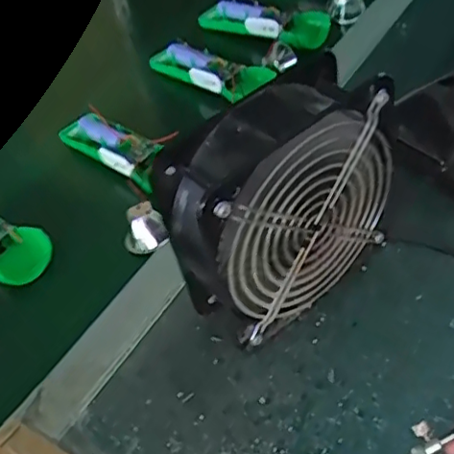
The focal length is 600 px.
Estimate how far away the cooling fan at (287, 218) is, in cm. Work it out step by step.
Edges: (169, 243), (393, 96)
Actual size ≈ 16.4 cm
Apparent size = √((393 − 169)² + (243 − 96)²) = 268 px
Depth = focal length × actual size / apparent size = 600 × 16.4 / 268 = 36.7 cm
